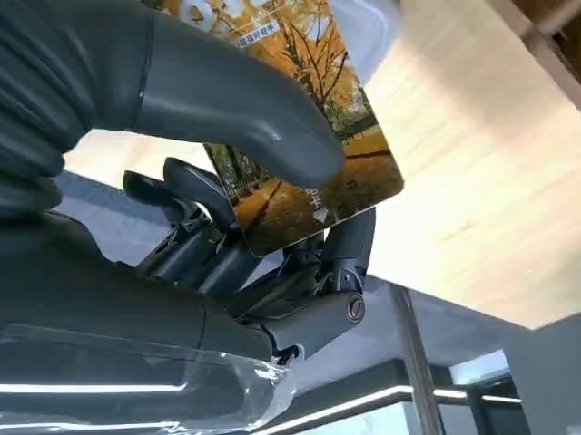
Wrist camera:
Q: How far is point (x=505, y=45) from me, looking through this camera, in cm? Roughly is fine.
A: 17 centimeters
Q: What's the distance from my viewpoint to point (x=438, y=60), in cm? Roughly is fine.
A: 17 centimeters
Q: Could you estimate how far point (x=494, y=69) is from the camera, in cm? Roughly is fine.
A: 18 centimeters
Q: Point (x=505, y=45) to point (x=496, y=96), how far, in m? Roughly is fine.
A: 0.03 meters
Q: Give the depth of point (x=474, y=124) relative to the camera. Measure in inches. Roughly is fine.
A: 8 inches
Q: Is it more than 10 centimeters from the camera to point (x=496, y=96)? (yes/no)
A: yes
